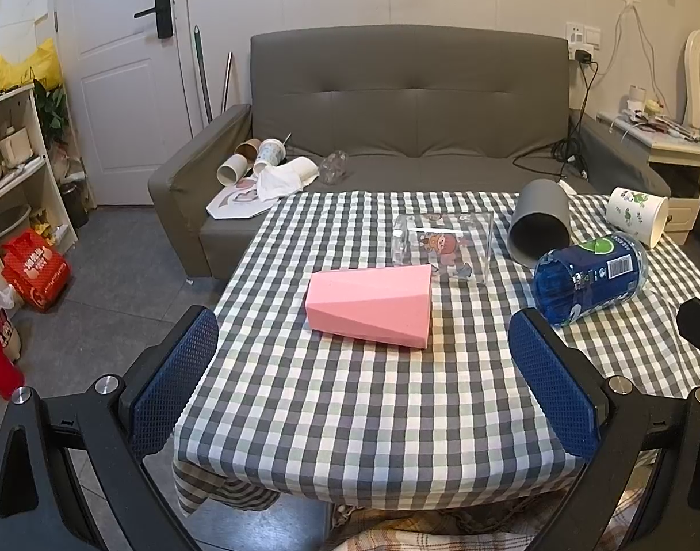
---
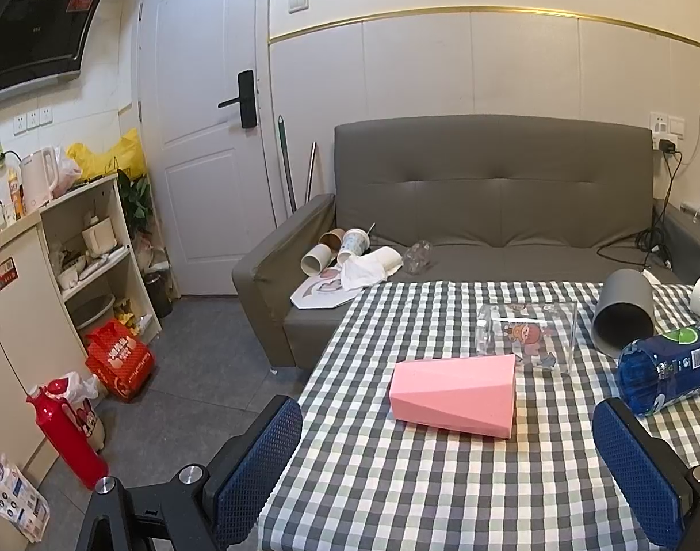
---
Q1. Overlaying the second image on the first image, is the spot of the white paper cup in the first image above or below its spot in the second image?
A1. above

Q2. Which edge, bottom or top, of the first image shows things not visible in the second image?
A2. bottom

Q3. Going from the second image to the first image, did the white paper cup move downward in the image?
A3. no

